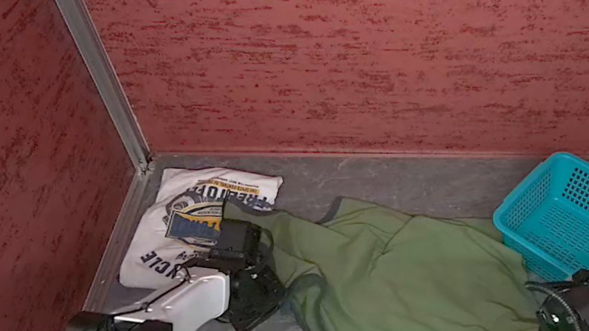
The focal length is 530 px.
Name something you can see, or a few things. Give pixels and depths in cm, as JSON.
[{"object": "green tank top", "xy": [392, 304], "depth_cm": 99.0}]
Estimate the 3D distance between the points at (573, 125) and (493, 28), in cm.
33.1
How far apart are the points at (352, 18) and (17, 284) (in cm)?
72.1
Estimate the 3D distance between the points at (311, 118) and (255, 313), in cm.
49.6
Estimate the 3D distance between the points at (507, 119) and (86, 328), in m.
0.947
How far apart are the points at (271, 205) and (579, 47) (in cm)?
69.8
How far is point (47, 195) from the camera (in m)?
0.918
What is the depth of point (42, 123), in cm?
91.0
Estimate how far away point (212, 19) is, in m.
0.998
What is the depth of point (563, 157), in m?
1.102
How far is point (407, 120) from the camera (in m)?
1.186
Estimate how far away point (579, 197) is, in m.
1.118
